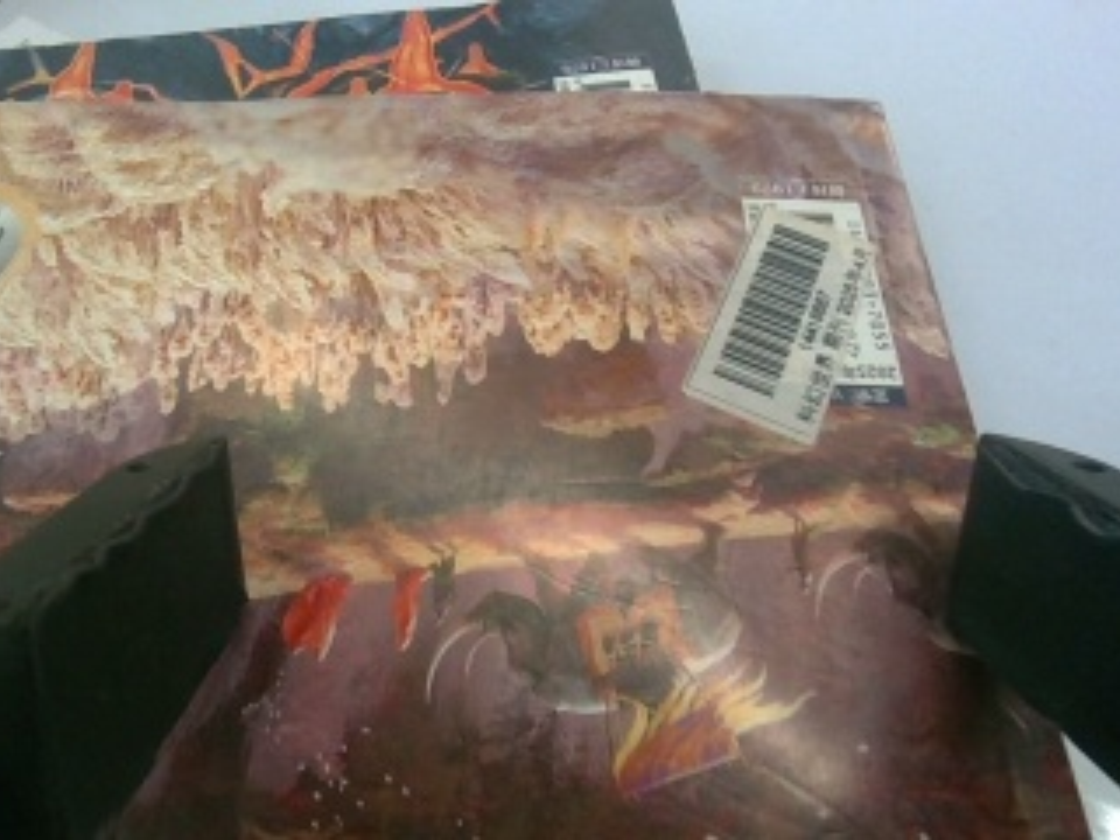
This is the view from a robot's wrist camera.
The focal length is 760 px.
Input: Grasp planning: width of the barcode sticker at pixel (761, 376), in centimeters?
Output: Approx. 1.9 centimeters
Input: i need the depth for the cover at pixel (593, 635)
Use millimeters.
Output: Approx. 95 millimeters
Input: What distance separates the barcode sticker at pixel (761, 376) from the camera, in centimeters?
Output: Approx. 11.1 centimeters
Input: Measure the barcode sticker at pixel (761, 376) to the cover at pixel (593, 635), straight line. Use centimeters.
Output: Approx. 4.5 centimeters
